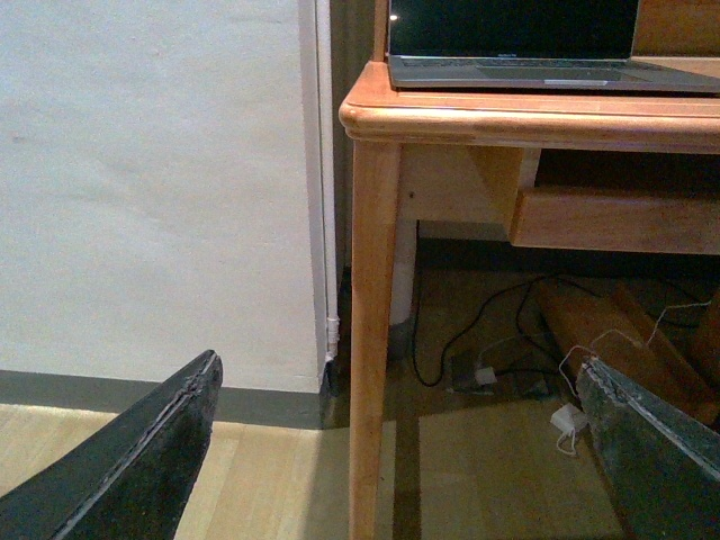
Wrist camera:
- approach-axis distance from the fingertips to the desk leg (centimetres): 28.1
